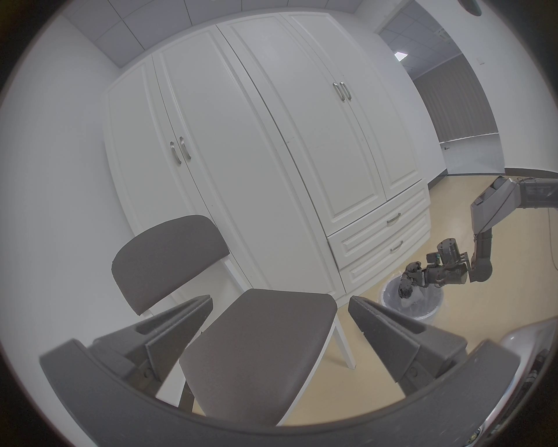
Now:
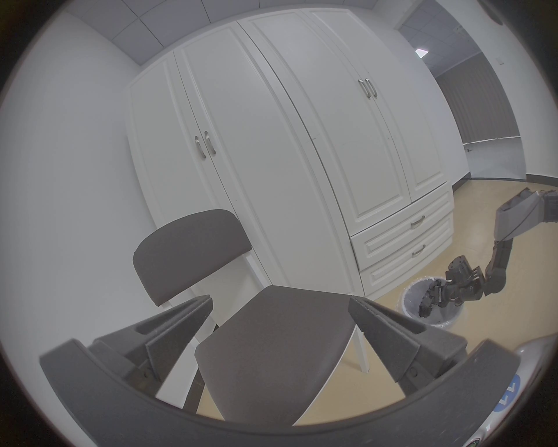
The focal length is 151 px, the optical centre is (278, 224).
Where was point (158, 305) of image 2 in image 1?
[139, 313]
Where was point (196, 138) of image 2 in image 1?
[171, 143]
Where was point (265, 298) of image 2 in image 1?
[245, 302]
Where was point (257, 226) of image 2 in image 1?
[234, 231]
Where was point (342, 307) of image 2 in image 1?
[318, 306]
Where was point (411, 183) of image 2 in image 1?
[385, 182]
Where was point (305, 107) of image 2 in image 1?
[279, 111]
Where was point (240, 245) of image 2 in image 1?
[218, 250]
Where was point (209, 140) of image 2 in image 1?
[184, 146]
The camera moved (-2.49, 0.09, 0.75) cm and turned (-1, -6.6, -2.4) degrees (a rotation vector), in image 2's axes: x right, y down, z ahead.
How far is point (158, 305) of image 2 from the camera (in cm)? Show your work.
Same point in image 1: (139, 313)
Lens distortion: too large to triangulate
Estimated depth ≈ 33.0 cm
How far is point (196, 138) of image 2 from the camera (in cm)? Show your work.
Same point in image 1: (171, 143)
Lens distortion: too large to triangulate
Estimated depth ≈ 53.0 cm
